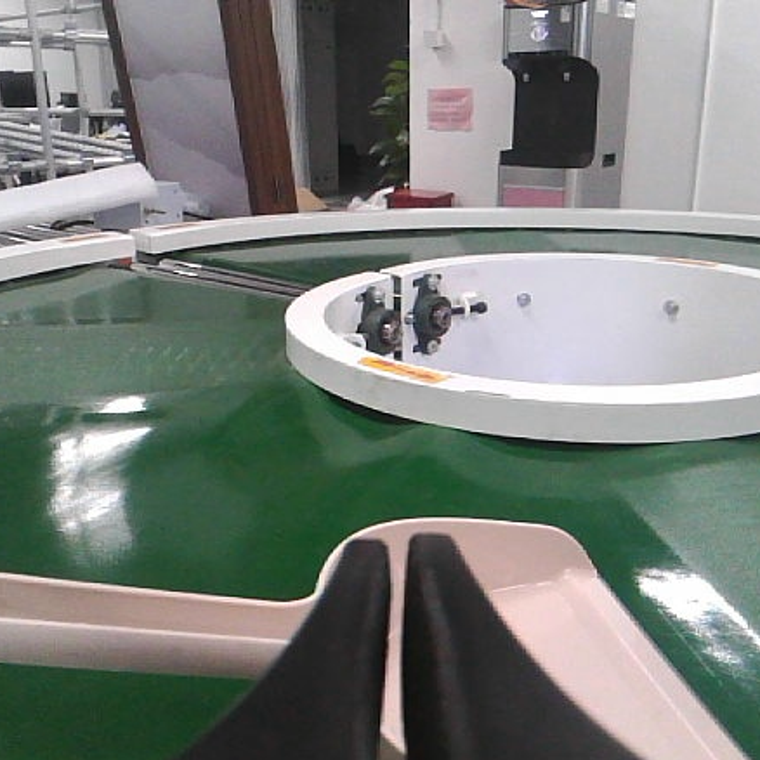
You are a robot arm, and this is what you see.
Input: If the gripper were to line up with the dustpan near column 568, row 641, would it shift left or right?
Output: right
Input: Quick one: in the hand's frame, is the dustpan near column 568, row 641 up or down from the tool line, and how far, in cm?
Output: down 19.2
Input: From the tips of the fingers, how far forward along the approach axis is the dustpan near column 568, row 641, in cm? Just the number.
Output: 22.6
